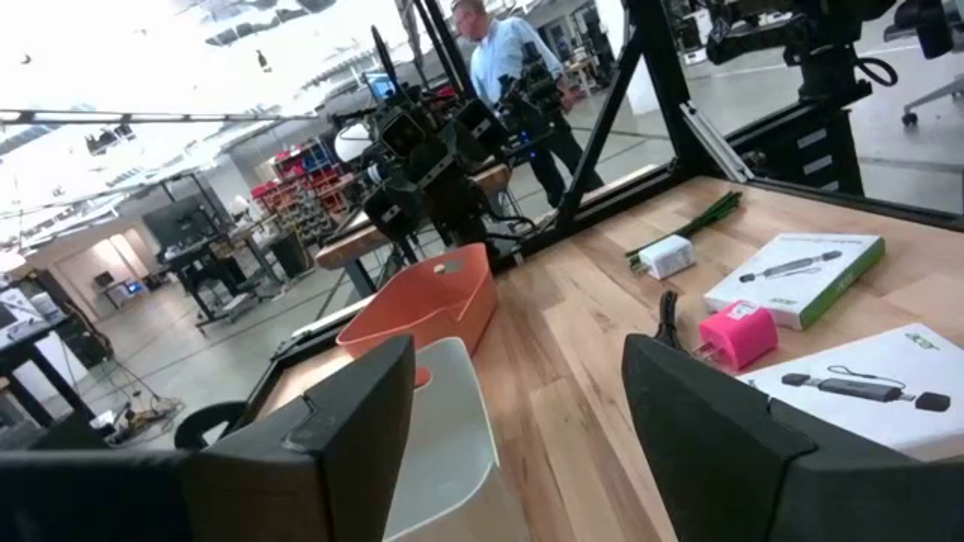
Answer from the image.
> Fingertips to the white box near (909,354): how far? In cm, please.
About 29.3 centimeters
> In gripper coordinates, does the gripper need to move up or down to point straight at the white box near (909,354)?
Down
